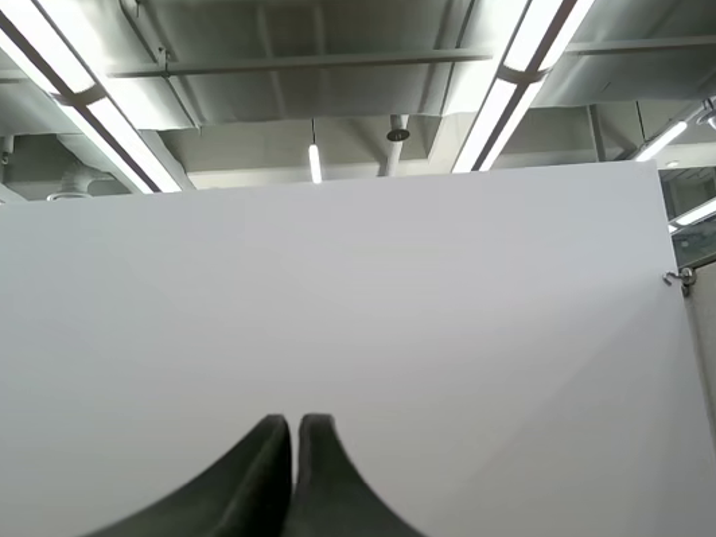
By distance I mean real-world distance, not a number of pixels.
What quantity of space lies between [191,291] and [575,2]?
1.663 m

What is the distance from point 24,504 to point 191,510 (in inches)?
25.56

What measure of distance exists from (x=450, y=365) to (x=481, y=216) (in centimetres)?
18.7

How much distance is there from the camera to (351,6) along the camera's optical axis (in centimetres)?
192.1

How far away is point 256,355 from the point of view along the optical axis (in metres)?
0.603

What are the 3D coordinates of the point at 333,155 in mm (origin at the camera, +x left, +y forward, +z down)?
(165, 3494, -745)

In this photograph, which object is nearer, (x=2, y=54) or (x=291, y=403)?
(x=291, y=403)

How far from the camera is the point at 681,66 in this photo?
2.327m

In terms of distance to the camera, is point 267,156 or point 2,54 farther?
point 267,156

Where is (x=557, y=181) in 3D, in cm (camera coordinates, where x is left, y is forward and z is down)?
(-24.9, 65.5, -10.8)

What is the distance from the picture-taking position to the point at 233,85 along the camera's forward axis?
234.2 centimetres

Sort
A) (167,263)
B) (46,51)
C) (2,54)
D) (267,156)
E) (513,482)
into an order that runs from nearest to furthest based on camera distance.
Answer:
(513,482)
(167,263)
(46,51)
(2,54)
(267,156)

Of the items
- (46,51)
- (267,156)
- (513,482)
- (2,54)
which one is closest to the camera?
(513,482)

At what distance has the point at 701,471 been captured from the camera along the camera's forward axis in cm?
58.0

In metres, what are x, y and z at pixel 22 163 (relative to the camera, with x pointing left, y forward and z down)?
(1.976, 3.068, -0.617)

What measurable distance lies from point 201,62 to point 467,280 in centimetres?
194.0

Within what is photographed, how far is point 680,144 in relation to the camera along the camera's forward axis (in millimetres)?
3053

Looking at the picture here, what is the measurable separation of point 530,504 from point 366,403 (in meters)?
0.214

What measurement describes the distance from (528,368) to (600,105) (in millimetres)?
3704

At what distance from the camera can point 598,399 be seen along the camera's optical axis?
23.49 inches

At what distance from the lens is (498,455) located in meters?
0.579

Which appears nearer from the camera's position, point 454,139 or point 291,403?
point 291,403

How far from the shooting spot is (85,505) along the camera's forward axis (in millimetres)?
562
